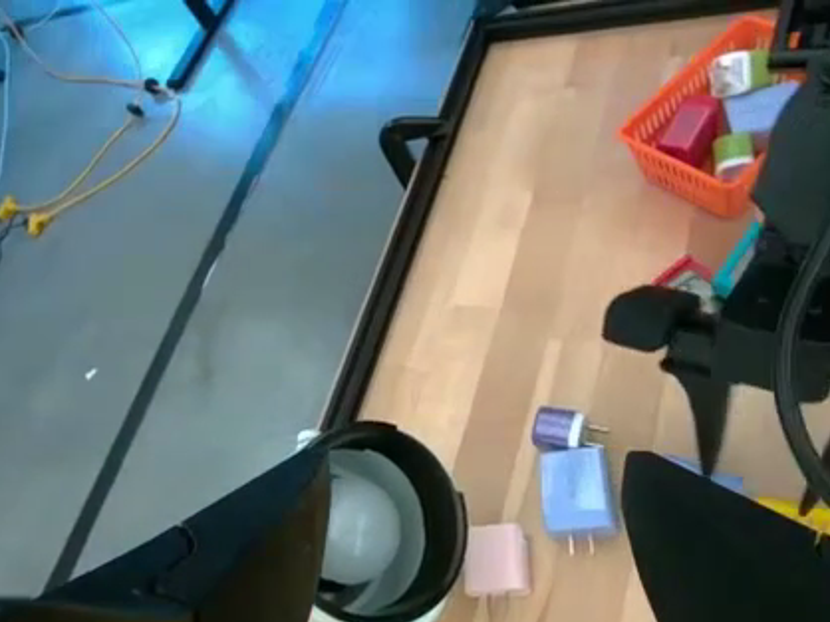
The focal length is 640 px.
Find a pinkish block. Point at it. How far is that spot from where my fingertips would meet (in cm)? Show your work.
Where the fingertips would meet: at (474, 476), depth: about 11.0 cm
Pinkish block: at (497, 561), depth: about 43.1 cm
Ahead = object depth - fingertip depth = 43.1 - 11.0 = 32.1 cm
Right of the fingertips: about 4.5 cm
Down from the fingertips: about 11.3 cm
Total distance = sqrt(ahead^2 + right^2 + down^2) = sqrt(32.1^2 + 4.5^2 + 11.3^2) = 34.3 cm
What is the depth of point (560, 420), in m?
0.455
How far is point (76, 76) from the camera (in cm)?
311.9
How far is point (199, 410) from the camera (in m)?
1.793
